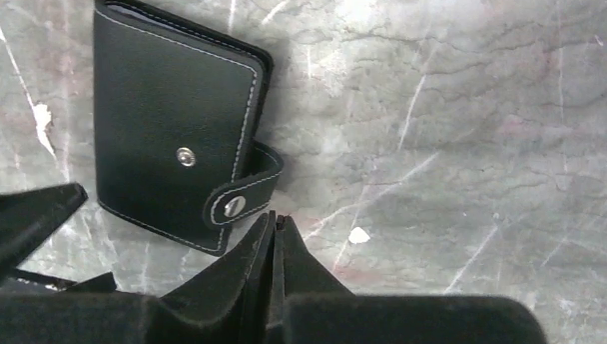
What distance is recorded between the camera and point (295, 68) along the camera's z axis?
0.551 feet

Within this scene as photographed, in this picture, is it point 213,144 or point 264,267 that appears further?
point 213,144

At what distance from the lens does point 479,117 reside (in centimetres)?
15.7

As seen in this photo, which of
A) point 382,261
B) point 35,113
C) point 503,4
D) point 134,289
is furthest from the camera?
point 134,289

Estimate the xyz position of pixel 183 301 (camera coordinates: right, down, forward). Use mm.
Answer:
(-21, 22, 74)

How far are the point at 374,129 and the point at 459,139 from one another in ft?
0.104

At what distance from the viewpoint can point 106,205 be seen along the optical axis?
213 mm

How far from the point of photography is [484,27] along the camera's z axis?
14.1cm

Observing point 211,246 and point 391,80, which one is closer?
point 391,80

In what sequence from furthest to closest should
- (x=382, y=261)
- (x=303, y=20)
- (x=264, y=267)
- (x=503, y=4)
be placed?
1. (x=382, y=261)
2. (x=303, y=20)
3. (x=503, y=4)
4. (x=264, y=267)

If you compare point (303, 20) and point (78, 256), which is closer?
point (303, 20)

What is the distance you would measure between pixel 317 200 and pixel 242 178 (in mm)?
37

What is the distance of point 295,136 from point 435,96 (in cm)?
5.9

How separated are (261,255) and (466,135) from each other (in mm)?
98

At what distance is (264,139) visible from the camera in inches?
7.46

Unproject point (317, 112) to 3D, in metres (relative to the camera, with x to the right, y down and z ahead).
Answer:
(0.006, -0.024, 0.175)

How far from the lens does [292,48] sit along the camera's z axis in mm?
164

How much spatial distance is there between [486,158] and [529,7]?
54 millimetres

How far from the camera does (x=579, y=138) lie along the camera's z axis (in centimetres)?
15.0

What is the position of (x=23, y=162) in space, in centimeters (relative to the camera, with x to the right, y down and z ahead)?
(-16.6, -0.6, 25.0)

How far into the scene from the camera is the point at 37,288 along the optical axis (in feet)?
1.051

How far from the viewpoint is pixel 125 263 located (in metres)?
0.270

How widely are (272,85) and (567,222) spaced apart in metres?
0.126
